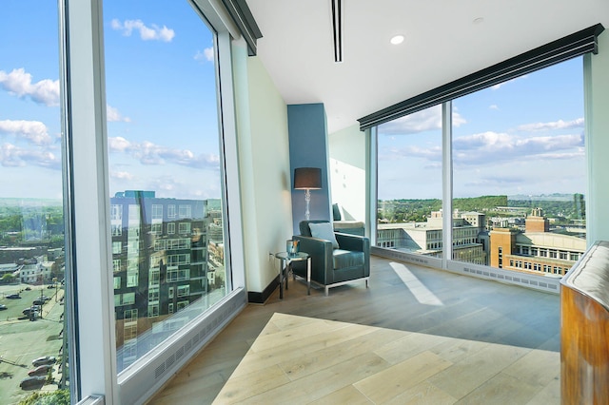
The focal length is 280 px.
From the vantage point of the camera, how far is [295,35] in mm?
2896

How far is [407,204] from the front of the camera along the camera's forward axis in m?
5.07

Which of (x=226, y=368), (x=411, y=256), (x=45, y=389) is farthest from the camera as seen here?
(x=411, y=256)

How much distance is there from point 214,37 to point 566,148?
403 centimetres

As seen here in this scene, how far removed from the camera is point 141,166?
1.73m

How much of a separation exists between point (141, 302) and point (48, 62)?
1301 millimetres

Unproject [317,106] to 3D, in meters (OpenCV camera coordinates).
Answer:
(0.22, -1.63, 4.75)

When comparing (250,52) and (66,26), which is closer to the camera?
(66,26)

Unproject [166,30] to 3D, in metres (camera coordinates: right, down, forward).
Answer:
(-1.01, -1.27, 2.05)

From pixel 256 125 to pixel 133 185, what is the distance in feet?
5.58

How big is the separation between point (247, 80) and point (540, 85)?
136 inches

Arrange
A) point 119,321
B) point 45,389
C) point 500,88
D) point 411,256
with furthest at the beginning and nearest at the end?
point 411,256 > point 500,88 > point 119,321 > point 45,389

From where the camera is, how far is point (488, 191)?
12.7 ft

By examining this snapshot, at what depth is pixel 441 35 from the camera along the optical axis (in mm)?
2906

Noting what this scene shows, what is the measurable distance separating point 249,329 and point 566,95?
424 cm

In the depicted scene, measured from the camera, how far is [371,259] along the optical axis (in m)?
5.28

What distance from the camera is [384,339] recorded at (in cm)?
218

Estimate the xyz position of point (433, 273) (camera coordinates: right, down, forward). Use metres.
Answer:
(1.95, 1.07, 4.19)

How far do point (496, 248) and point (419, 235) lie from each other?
1214 millimetres

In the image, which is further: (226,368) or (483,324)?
(483,324)

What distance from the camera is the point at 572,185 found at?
314 cm

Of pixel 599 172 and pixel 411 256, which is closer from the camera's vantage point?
pixel 599 172

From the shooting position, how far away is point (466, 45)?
308cm
